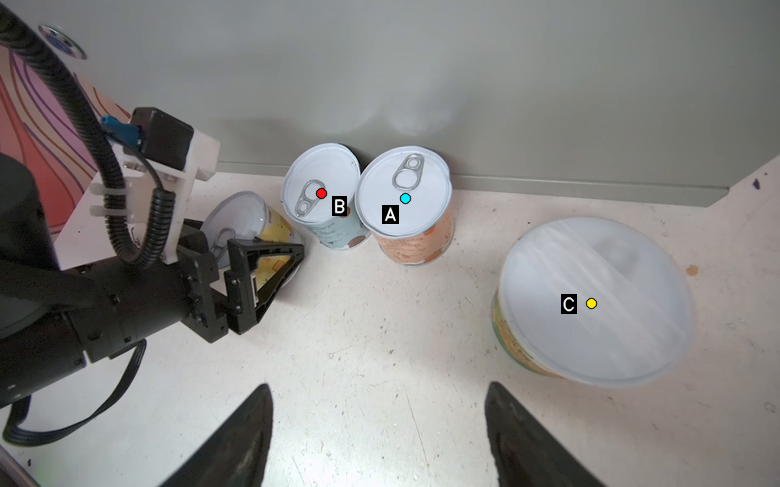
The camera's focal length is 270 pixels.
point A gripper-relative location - right 0.026 metres, up 0.022 metres and forward 0.136 metres
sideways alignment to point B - left 0.042 metres
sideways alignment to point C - right 0.102 metres
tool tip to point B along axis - 0.163 metres
